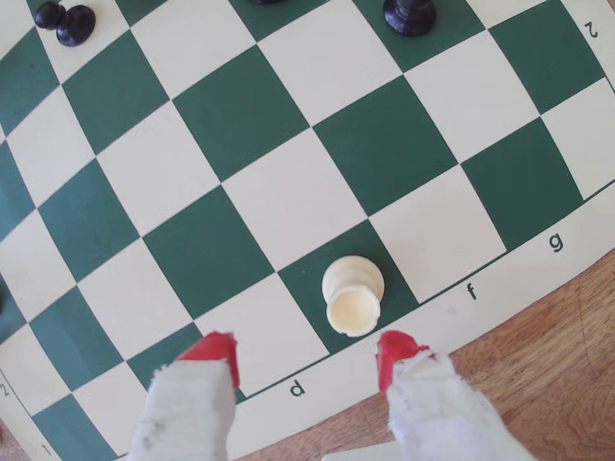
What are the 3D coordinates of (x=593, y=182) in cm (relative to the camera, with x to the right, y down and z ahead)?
(10.4, -1.8, 16.6)

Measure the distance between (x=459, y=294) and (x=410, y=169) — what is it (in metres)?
0.047

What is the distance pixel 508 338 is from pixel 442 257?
4.2 cm

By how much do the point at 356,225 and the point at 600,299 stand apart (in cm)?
10.0

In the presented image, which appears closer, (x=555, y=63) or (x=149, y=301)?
(x=555, y=63)

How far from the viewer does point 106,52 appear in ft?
0.562

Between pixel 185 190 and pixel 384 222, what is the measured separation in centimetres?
6.8

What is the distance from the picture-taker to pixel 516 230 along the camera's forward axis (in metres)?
0.171

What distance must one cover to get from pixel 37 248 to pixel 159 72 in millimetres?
85

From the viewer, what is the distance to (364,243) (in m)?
0.176

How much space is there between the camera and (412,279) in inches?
6.95

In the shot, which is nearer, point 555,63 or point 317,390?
point 555,63

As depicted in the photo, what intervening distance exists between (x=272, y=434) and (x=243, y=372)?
0.029 m

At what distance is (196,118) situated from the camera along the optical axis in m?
0.173

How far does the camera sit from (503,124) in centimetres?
16.6

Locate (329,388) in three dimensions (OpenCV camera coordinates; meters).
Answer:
(0.008, 0.058, 0.186)

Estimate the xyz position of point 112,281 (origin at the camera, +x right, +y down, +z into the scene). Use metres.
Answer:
(-0.073, 0.019, 0.184)

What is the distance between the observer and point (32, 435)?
0.203 meters

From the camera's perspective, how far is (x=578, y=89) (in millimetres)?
161

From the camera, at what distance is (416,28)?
16.2 centimetres

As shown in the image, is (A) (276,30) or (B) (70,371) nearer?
(A) (276,30)
